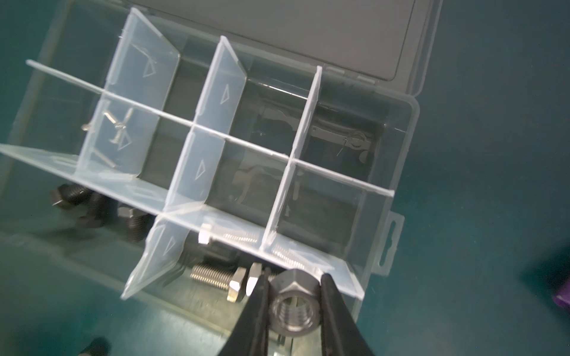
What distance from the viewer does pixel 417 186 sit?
7.34 inches

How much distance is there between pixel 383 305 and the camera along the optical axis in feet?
0.597

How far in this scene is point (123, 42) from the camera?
150mm

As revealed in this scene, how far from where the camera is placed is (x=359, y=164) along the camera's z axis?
187mm

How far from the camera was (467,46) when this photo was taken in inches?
7.55

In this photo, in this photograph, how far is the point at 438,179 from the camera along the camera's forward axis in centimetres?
18.6

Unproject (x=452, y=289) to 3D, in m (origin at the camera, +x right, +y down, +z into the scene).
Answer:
(0.141, 0.099, 0.180)

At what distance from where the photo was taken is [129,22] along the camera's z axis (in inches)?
5.91

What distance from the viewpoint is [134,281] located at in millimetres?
138

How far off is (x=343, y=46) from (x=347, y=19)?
28 millimetres

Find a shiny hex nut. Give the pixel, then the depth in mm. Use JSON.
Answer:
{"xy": [292, 308], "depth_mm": 89}

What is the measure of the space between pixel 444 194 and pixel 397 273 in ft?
0.263

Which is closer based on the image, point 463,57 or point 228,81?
point 228,81

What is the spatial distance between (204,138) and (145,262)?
0.305 feet

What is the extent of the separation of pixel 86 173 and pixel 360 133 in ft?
0.738

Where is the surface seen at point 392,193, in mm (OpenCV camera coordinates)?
(64, 13, 133)

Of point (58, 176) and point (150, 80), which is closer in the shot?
point (150, 80)
